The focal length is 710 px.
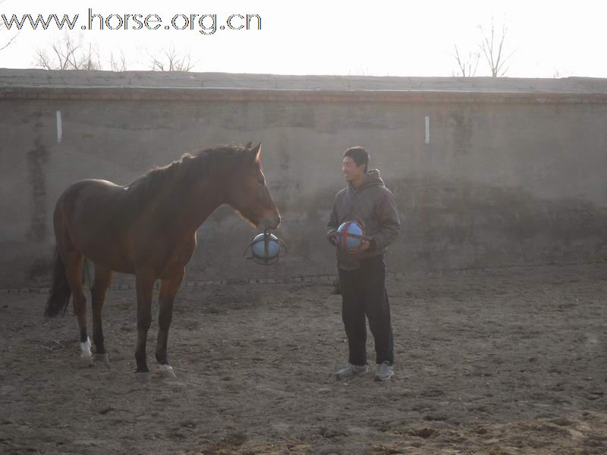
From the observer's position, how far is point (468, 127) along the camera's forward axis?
12.6 metres

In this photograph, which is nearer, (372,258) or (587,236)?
(372,258)

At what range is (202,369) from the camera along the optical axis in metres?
6.20

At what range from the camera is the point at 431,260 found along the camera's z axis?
12.4m

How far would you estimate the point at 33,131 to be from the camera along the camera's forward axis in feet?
36.1

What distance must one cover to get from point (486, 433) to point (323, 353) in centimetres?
264

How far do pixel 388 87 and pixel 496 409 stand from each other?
9.78 m

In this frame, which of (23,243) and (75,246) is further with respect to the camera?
(23,243)

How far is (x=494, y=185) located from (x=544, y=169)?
1058 mm

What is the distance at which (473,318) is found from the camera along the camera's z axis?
8.38 metres

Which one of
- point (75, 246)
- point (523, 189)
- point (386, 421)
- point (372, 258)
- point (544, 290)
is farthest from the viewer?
point (523, 189)

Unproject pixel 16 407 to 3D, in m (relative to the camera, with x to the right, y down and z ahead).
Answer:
(-2.08, 1.31, 5.11)

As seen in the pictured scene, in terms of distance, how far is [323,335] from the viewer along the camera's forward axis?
7.57m

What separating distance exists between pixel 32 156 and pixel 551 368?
8434mm

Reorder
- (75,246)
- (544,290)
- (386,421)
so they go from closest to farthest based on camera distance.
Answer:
(386,421) < (75,246) < (544,290)

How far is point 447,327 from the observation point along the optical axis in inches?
310

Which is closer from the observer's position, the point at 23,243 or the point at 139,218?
the point at 139,218

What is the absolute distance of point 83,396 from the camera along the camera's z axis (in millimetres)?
5406

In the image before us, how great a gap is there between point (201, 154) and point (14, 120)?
6230 mm

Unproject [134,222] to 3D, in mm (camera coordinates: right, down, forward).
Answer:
(-1456, -43, 6086)

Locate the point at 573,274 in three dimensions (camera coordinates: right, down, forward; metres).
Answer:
(4.54, 0.80, 11.88)

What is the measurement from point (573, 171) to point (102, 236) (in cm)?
965

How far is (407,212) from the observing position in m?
12.3
